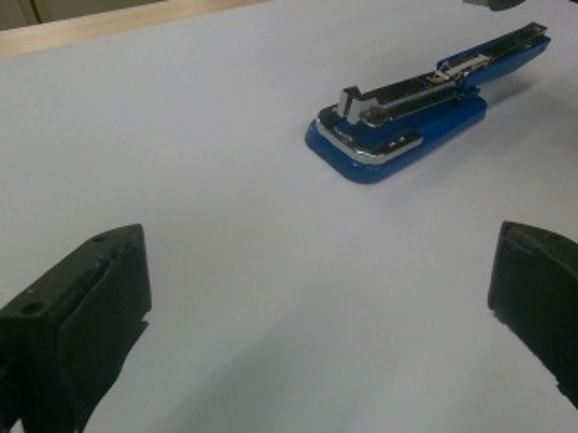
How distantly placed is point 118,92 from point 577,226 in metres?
0.29

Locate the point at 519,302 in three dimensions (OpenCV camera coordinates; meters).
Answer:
(0.046, 0.017, 0.079)

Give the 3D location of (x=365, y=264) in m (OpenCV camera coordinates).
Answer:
(0.036, 0.023, 0.186)

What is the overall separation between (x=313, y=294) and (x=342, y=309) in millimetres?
14

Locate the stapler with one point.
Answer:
(401, 127)

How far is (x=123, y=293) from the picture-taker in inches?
3.04

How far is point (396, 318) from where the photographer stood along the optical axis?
6.63 inches

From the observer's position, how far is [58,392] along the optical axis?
62mm

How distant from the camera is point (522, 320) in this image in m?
0.08

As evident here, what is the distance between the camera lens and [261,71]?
0.30m

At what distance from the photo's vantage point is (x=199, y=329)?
15.6 centimetres

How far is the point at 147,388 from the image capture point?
13.9 cm

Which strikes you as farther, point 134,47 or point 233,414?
point 134,47

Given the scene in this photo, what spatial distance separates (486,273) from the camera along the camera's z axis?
19.0 centimetres

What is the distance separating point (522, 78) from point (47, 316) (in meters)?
0.38

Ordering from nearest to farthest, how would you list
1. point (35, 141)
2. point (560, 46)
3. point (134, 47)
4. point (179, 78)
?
point (35, 141), point (179, 78), point (134, 47), point (560, 46)

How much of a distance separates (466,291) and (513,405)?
4.9cm

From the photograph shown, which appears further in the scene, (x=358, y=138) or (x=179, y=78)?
(x=179, y=78)
